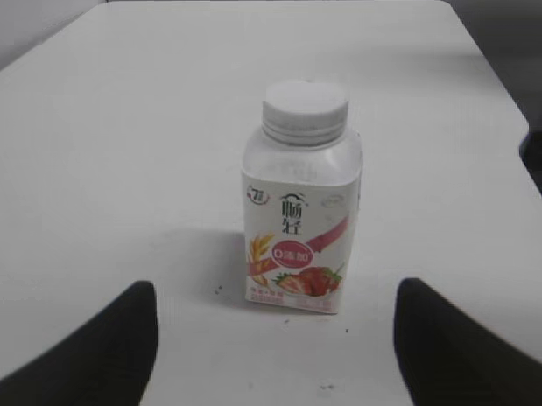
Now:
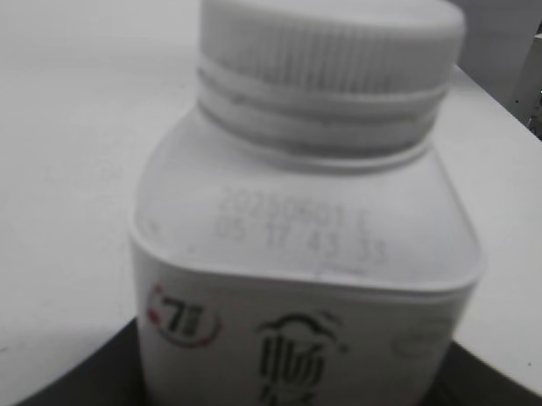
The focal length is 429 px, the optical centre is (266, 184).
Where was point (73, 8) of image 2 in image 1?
[178, 21]
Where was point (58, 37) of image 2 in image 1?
[172, 50]
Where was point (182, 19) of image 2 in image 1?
[259, 23]
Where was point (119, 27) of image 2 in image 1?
[213, 36]
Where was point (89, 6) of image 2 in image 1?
[189, 18]
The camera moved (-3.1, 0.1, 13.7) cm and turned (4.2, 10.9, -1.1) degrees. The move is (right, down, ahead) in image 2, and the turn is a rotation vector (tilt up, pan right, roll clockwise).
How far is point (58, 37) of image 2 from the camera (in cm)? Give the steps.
Match in image 1: (172, 50)
Lens distortion: small
Corrected for the turn = (172, 50) rotated by (-4.2, -10.9, 1.1) degrees = (87, 74)
Disparity in y = 74 - 37 = 37 px
Pixels from centre = 74 - 184 = -110 px
Depth = (focal length × move down - pixels from centre × move ahead) / disparity = (429 × 0.1 - (-110) × 13.7) / 37 = (42.9 - (-1507)) / 37 = 1549.9 / 37 = 41.9 cm
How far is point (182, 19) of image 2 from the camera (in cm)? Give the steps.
Match in image 1: (259, 23)
Lens distortion: small
Corrected for the turn = (259, 23) rotated by (-4.2, -10.9, 1.1) degrees = (180, 54)
Disparity in y = 54 - 19 = 35 px
Pixels from centre = 54 - 184 = -130 px
Depth = (focal length × move down - pixels from centre × move ahead) / disparity = (429 × 0.1 - (-130) × 13.7) / 35 = (42.9 - (-1781)) / 35 = 1823.9 / 35 = 52.1 cm
